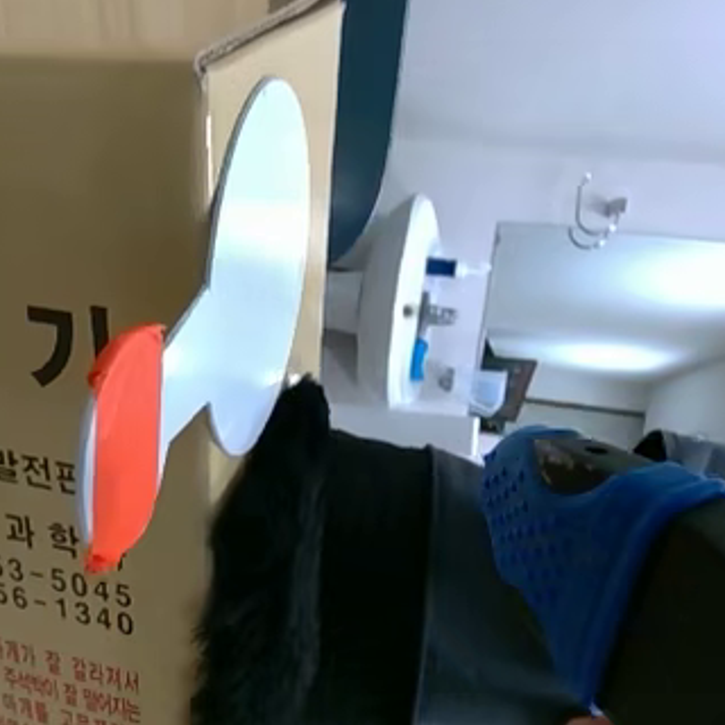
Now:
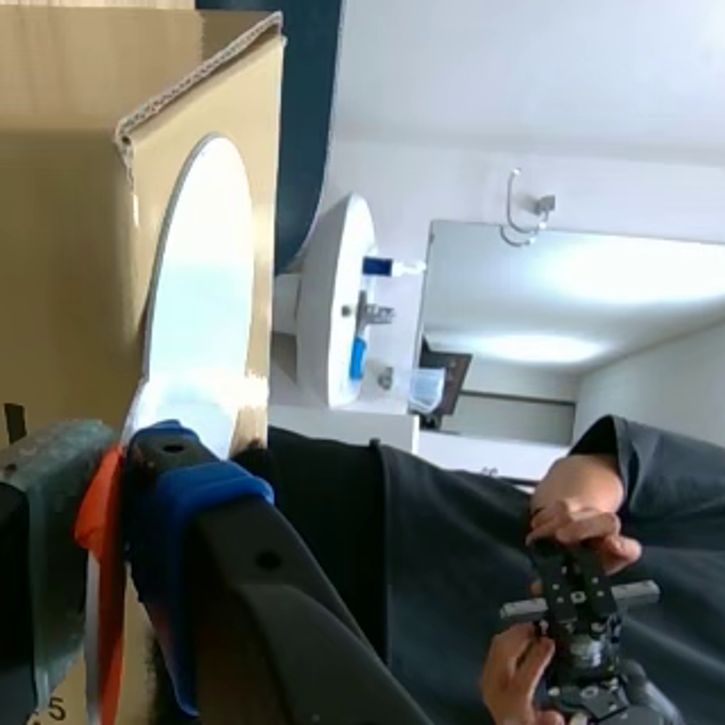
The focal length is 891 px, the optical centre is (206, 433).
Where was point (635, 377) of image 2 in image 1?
[707, 388]
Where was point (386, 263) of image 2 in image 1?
[450, 264]
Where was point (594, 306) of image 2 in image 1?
[665, 314]
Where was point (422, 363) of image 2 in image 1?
[484, 366]
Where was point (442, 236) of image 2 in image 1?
[509, 239]
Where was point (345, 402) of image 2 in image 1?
[404, 401]
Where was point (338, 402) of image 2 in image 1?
[398, 401]
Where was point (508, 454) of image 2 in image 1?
hidden
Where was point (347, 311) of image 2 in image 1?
[409, 311]
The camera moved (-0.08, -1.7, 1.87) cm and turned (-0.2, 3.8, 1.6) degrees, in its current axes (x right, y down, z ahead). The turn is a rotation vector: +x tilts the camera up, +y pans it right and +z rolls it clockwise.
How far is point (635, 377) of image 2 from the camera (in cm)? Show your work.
In image 1: (707, 388)
Lens distortion: small
With the camera's turn undone = (707, 388) rotated by (0.2, -3.8, -1.6) degrees = (631, 374)
Disparity in x = 631 − 635 = -4 px, too small to triangulate
Depth by eye ≈ 293.3 cm
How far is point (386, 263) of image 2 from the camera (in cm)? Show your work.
In image 1: (450, 264)
Lens distortion: small
With the camera's turn undone = (450, 264) rotated by (0.2, -3.8, -1.6) degrees = (383, 258)
Disparity in y = 258 − 263 = -5 px, too small to triangulate
Depth by eye ≈ 250.2 cm
